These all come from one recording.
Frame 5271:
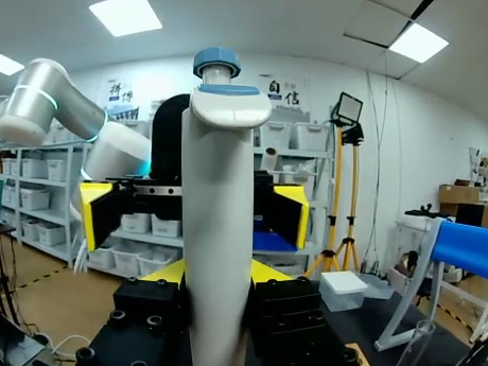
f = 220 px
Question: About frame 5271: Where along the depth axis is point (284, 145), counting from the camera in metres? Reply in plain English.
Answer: Measured from the camera, point (284, 145) is 1.88 m away.

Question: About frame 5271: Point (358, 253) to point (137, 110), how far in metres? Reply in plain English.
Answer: From point (358, 253) to point (137, 110) it is 3.15 m.

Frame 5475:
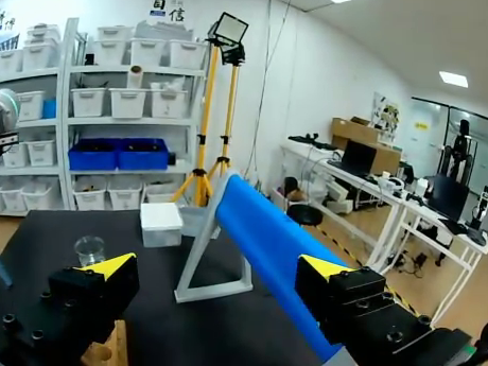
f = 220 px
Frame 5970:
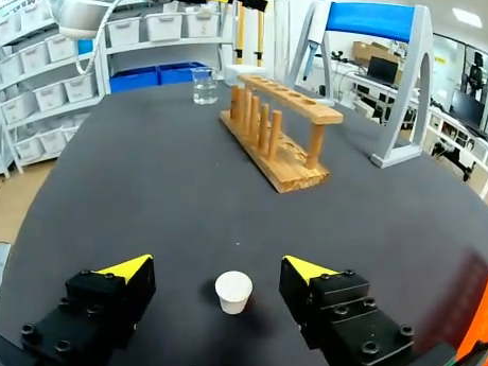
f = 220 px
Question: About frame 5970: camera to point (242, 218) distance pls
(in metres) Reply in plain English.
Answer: The depth of point (242, 218) is 0.20 m.

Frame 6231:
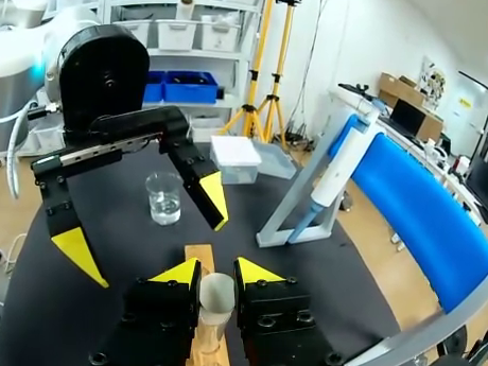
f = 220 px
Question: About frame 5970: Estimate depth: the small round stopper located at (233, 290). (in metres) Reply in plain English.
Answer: The depth of the small round stopper located at (233, 290) is 0.12 m.

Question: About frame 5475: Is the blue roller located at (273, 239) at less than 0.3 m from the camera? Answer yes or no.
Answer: yes

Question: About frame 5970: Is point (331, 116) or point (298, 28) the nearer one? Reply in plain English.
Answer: Between point (331, 116) and point (298, 28), the one more in the foreground is point (331, 116).

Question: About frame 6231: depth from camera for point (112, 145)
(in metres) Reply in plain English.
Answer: Along the camera's viewing axis, point (112, 145) is 0.15 m out.

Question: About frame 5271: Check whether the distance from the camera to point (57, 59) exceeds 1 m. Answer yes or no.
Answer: yes

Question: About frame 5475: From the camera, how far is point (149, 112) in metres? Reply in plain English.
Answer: The camera's distance to point (149, 112) comes out to 1.67 m.

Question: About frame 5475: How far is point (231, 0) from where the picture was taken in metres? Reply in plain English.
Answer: The distance from the camera to point (231, 0) is 1.92 m.

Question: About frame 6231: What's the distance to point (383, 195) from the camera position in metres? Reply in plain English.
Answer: The range from the camera to point (383, 195) is 0.21 m.

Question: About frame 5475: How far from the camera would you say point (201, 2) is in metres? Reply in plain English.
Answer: The estimated depth of point (201, 2) from the camera is 1.80 m.

